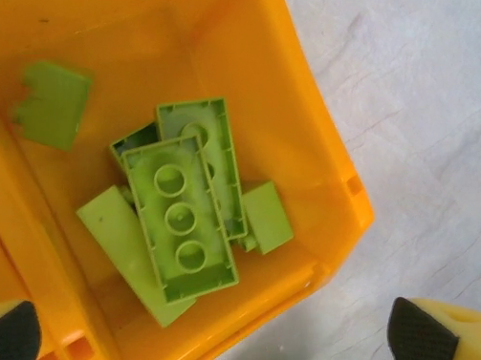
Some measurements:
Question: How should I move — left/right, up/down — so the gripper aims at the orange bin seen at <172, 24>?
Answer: 2.0 cm left and 5.9 cm up

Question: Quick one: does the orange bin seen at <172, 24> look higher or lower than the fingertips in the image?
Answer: Higher

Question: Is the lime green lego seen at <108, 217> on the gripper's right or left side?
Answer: Left

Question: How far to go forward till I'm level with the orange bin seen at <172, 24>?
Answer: ~14.3 cm

